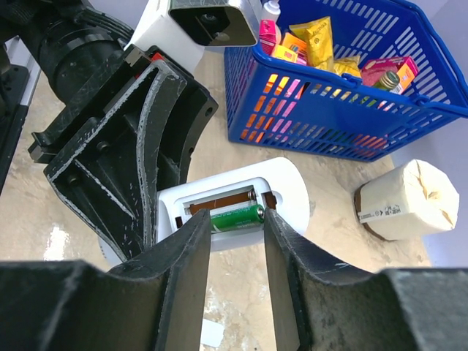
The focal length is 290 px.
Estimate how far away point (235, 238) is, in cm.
15.9
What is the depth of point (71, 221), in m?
0.370
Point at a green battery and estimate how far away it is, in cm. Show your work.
Location: (247, 217)
Endpoints: (235, 210), (239, 228)
Size in pixels = sqrt((239 - 235)**2 + (228 - 210)**2) = 18 px
Actual size ~ 1.0 cm
Depth = focal length * actual size / size in pixels = 290 * 1.0 / 18 = 16.1 cm
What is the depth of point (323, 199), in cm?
52.8
